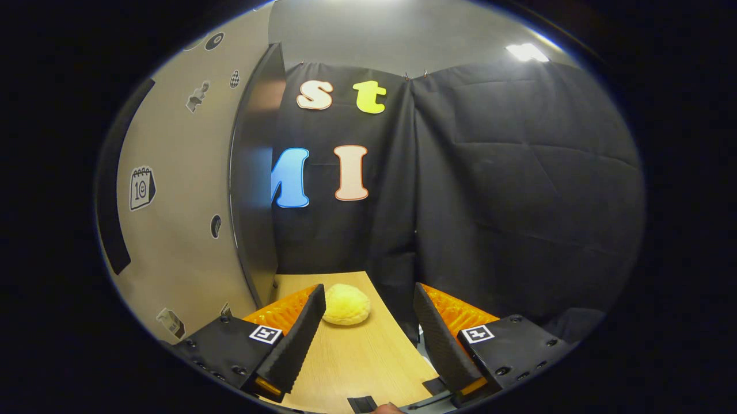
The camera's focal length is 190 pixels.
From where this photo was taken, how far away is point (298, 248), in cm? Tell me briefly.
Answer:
About 75.7 centimeters.
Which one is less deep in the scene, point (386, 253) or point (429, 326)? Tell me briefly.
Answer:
Point (429, 326) is nearer.
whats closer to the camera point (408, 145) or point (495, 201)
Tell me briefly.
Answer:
Point (495, 201) is in front.
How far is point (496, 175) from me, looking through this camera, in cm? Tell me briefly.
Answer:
Around 56.4 centimeters.
